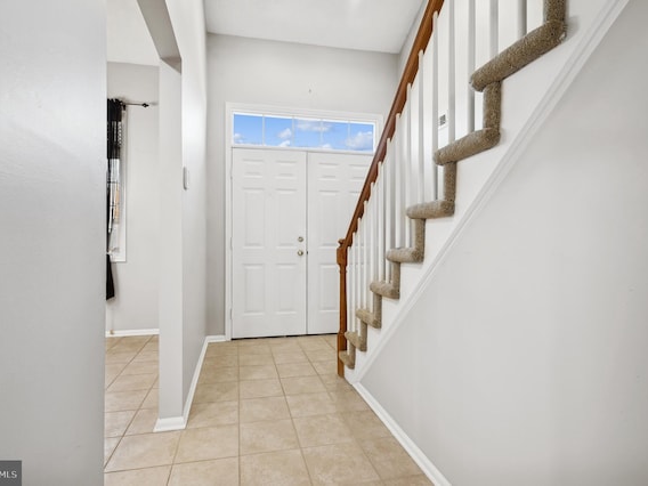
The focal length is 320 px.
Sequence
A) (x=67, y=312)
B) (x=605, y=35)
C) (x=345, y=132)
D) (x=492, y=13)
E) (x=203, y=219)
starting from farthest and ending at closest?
1. (x=345, y=132)
2. (x=203, y=219)
3. (x=492, y=13)
4. (x=605, y=35)
5. (x=67, y=312)

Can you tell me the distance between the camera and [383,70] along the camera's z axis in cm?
400

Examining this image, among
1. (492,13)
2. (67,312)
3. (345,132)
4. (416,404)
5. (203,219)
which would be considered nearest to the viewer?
(67,312)

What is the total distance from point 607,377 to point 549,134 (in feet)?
2.27

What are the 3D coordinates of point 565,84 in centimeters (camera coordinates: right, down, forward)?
(66, -43, 91)

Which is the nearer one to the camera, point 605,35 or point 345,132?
point 605,35

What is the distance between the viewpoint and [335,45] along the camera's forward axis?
12.4 feet

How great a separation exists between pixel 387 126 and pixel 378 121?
2.39 m

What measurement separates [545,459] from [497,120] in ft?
3.48

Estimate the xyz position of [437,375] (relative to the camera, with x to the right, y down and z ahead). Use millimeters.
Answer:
(521, 616, 1514)

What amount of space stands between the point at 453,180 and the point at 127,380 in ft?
9.07

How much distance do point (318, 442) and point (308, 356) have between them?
132cm

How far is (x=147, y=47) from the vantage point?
3331 millimetres

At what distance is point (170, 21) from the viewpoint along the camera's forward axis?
5.32 feet

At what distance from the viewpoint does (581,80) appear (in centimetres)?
90

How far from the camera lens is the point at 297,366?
2810 millimetres

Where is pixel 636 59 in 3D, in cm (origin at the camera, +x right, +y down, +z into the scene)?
(73, -43, 79)

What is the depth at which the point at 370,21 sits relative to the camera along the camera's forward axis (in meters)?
3.53

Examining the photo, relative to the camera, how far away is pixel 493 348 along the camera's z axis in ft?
3.96

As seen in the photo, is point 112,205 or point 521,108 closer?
point 521,108

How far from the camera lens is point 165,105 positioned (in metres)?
1.86

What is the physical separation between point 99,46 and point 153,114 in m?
3.40

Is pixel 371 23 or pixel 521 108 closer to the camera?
pixel 521 108
